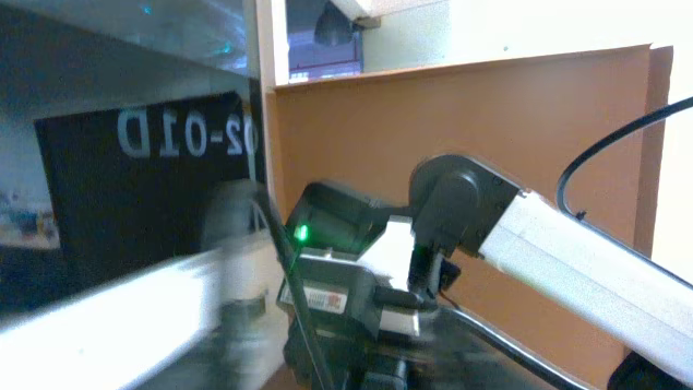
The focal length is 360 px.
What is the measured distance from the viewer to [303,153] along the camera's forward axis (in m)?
0.922

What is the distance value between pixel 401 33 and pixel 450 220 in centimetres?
169.0

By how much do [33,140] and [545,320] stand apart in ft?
3.297

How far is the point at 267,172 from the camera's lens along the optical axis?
0.960 m

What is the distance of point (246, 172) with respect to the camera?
0.901m

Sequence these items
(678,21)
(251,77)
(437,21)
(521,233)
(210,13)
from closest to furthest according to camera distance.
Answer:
(521,233) → (210,13) → (251,77) → (678,21) → (437,21)

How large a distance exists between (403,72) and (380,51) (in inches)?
42.07

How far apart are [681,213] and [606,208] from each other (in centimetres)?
33.0

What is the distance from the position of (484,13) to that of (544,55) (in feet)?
3.206

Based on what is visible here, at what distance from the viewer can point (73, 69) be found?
0.523m

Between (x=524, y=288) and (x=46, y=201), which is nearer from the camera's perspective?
(x=46, y=201)

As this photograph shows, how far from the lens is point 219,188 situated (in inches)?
32.04

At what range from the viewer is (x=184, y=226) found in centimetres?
72.2

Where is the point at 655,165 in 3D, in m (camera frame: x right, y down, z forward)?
(0.597, -0.057, 0.675)

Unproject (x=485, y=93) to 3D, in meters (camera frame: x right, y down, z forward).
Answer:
(0.293, -0.214, 0.745)

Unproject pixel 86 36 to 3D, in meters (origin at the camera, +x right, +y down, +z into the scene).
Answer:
(-0.399, -0.243, 0.540)

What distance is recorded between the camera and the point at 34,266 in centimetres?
48.5

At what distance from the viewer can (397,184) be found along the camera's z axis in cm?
84.6

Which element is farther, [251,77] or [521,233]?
[251,77]

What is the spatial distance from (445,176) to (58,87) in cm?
56.9

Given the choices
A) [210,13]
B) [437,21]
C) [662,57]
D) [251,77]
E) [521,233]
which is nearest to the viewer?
[521,233]

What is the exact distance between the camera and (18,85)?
46.4cm

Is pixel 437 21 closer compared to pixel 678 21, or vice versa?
pixel 678 21
